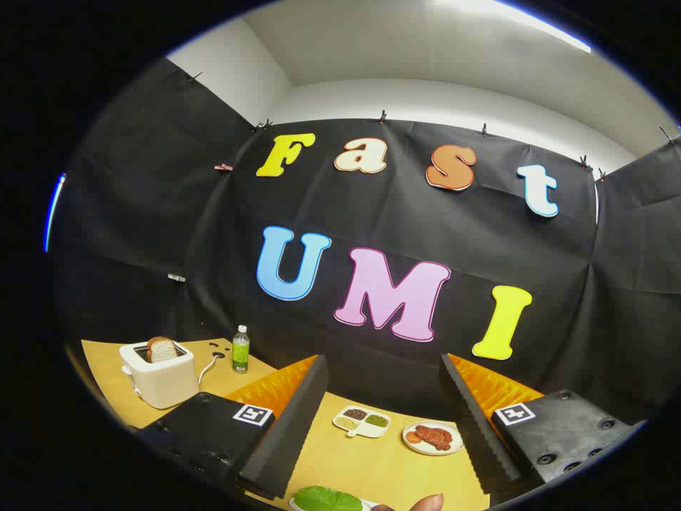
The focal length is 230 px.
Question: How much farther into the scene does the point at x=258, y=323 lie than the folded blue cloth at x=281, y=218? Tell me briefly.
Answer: This photo doesn't show any folded blue cloth.

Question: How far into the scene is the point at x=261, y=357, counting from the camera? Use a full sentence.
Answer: The distance from the camera to the point at x=261, y=357 is 855 mm.

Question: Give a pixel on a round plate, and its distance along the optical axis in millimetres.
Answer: x=433, y=437, 406 mm

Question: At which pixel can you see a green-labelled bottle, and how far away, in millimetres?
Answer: x=240, y=349, 694 mm

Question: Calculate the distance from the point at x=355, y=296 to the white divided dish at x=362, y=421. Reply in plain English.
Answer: Straight-line distance, the point at x=355, y=296 to the white divided dish at x=362, y=421: 469 mm.

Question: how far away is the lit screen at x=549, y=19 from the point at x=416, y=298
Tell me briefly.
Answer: I don't see any lit screen in this image.

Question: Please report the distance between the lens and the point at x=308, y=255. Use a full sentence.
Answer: The image puts the point at x=308, y=255 at a depth of 857 mm.

